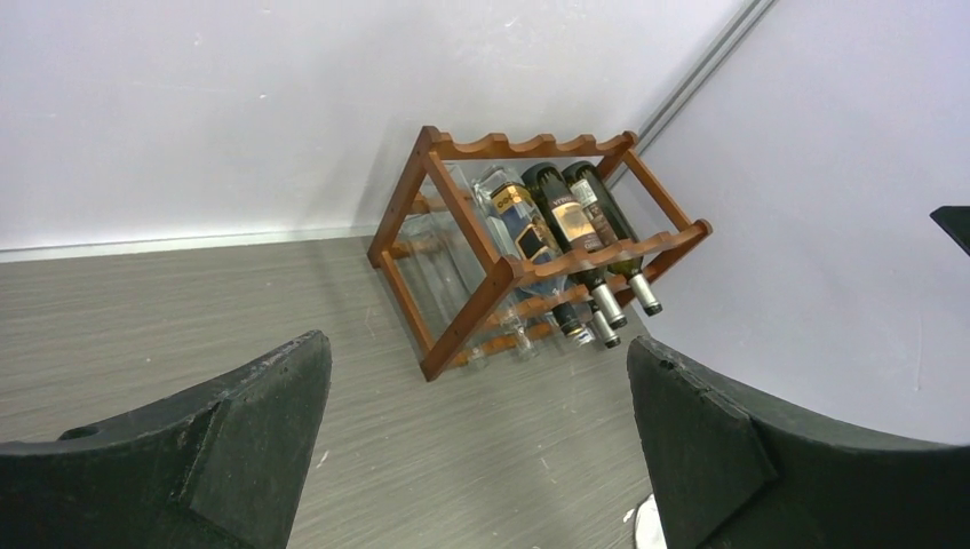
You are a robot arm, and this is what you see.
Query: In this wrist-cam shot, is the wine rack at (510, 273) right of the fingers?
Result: Yes.
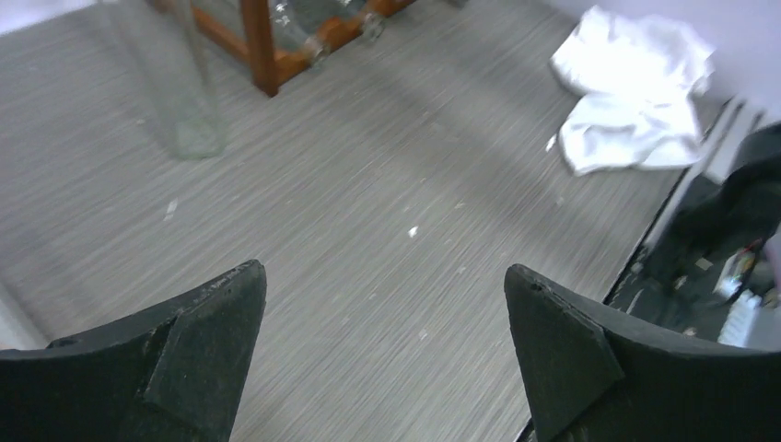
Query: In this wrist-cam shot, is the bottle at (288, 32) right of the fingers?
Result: No.
